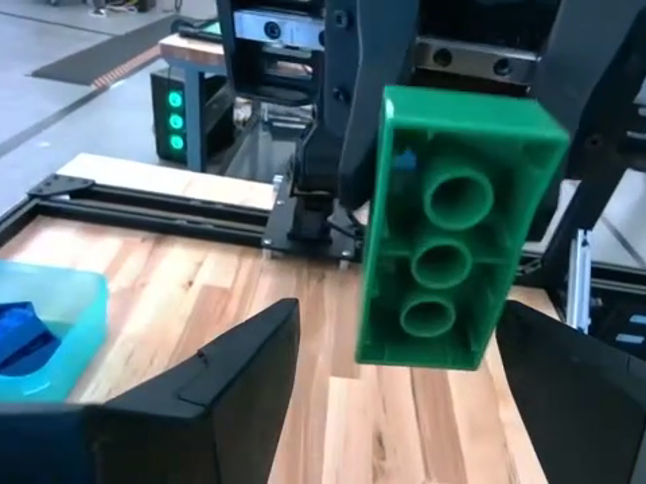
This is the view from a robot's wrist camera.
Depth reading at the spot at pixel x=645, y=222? Looks like 2536 millimetres.
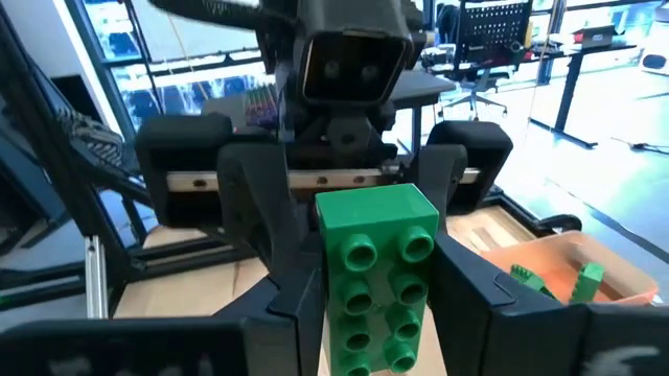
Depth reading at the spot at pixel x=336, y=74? Looks like 156 millimetres.
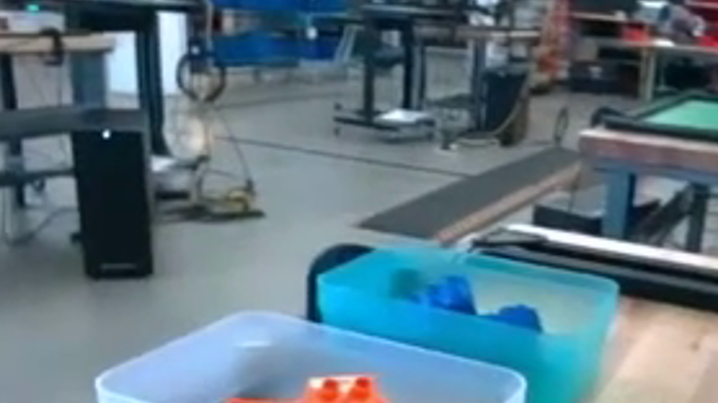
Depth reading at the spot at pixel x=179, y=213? Looks like 4284 millimetres.
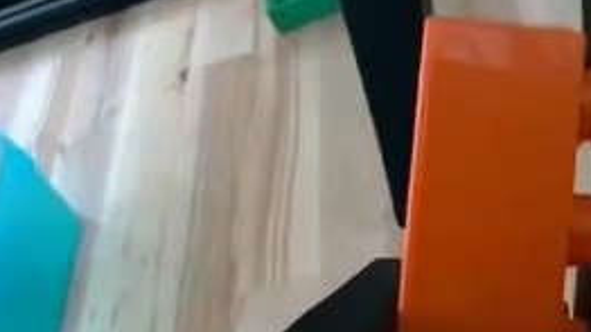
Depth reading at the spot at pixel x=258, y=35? Looks like 468 millimetres.
